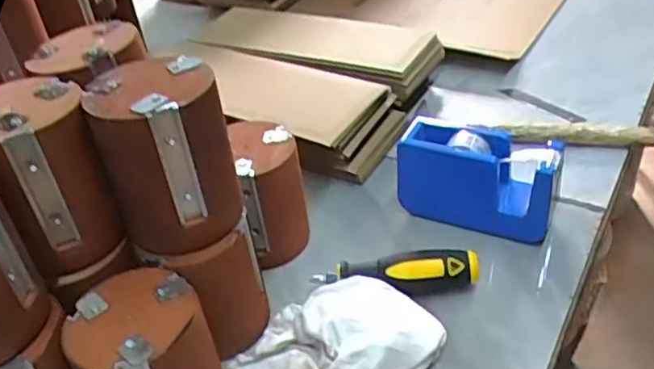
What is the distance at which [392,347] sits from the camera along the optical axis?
40.4cm

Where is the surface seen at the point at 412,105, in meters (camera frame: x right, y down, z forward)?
(0.097, -0.090, 0.708)

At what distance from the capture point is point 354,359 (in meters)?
0.401

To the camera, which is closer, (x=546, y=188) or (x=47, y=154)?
(x=47, y=154)

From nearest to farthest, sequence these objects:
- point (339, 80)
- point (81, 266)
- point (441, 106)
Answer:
point (81, 266) < point (339, 80) < point (441, 106)

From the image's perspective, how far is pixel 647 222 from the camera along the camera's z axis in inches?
55.84

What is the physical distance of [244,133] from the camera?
498 mm

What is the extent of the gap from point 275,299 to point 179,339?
151mm

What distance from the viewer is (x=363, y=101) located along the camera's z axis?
0.635 meters

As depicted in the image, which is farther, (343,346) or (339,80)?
(339,80)

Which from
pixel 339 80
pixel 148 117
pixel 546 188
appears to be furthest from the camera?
pixel 339 80

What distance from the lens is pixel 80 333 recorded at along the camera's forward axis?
0.361 metres

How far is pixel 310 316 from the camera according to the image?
0.436 meters

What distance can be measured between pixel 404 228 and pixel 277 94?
22.0 cm

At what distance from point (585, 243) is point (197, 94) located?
1.140 feet

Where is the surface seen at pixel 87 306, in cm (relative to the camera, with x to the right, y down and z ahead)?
(-14.4, 7.3, 37.7)

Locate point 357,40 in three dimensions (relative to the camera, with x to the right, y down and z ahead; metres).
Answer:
(0.037, -0.171, 0.745)

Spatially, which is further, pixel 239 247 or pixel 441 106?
pixel 441 106

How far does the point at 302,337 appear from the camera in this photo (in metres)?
0.435

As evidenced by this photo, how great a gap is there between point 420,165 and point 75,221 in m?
0.273

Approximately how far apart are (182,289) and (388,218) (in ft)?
0.772

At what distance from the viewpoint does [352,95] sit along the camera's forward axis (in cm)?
63.6

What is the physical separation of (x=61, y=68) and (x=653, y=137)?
0.519 m
